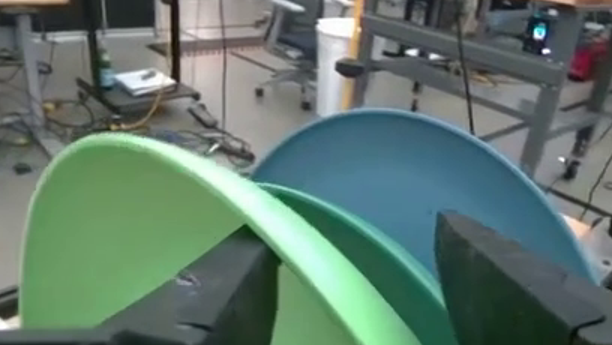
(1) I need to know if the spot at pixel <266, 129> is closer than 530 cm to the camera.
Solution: Yes
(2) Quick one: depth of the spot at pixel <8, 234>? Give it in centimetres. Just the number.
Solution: 179
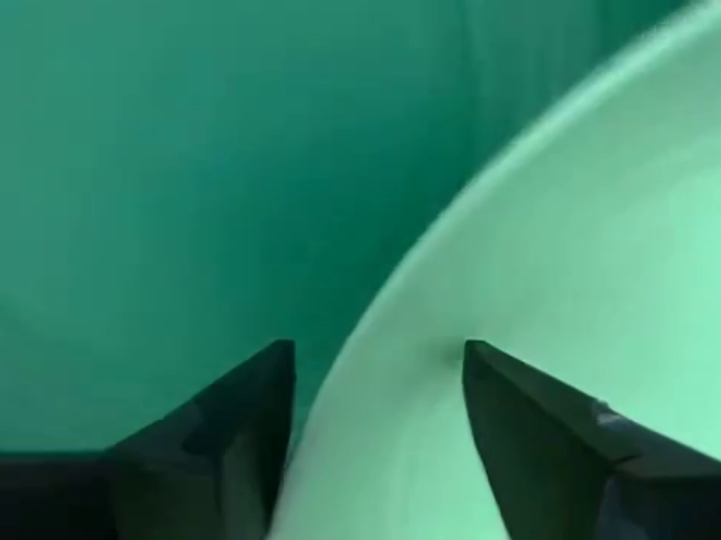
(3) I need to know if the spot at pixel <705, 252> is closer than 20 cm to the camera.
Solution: Yes
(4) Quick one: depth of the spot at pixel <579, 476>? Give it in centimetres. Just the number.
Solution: 6
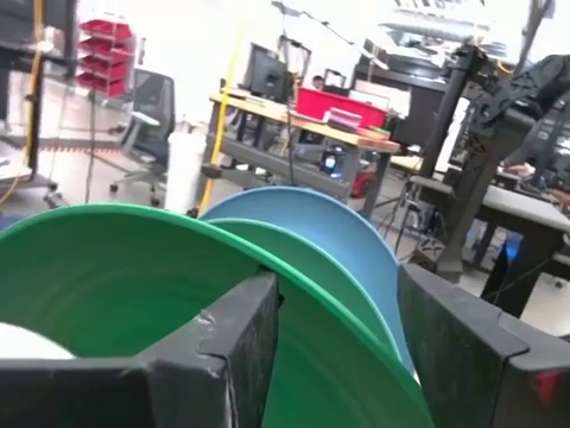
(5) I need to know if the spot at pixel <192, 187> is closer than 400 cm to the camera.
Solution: Yes
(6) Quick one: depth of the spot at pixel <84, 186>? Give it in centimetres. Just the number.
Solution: 309
